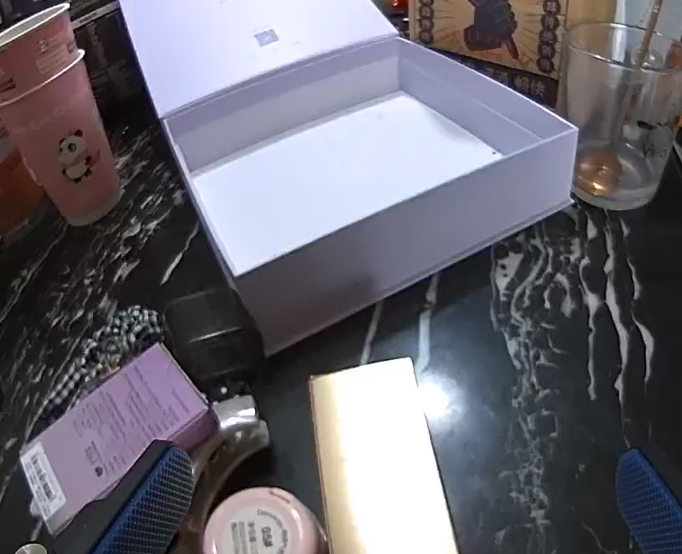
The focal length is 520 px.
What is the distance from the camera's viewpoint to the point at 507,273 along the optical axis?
287 mm

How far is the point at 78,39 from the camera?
0.473m

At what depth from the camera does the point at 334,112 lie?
450 millimetres

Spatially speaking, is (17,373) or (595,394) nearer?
(595,394)

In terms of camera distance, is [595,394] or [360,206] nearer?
[595,394]

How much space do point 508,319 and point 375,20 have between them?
31.6 centimetres

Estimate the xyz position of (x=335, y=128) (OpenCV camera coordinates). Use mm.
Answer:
(-7, -126, 430)

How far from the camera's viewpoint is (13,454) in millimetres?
256

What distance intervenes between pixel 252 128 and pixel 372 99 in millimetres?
116

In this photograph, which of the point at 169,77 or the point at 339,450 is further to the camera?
the point at 169,77

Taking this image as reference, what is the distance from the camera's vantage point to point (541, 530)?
18.3cm

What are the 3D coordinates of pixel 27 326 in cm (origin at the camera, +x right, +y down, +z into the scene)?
(-23.5, 3.5, 33.3)

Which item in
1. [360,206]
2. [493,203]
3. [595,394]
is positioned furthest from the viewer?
[360,206]

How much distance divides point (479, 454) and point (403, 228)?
0.120 meters

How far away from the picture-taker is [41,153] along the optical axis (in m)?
0.348

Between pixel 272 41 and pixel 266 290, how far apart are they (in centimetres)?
27.3

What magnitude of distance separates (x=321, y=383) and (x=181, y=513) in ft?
0.365

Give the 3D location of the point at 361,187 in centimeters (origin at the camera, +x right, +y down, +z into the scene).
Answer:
(1.4, -6.3, 36.4)

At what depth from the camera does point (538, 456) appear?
0.680 ft

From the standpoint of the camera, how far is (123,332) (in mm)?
276

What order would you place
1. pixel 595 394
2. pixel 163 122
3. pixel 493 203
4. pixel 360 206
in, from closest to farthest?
pixel 595 394 < pixel 493 203 < pixel 360 206 < pixel 163 122

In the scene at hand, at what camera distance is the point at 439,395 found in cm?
24.0

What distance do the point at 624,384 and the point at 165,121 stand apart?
1.210 ft
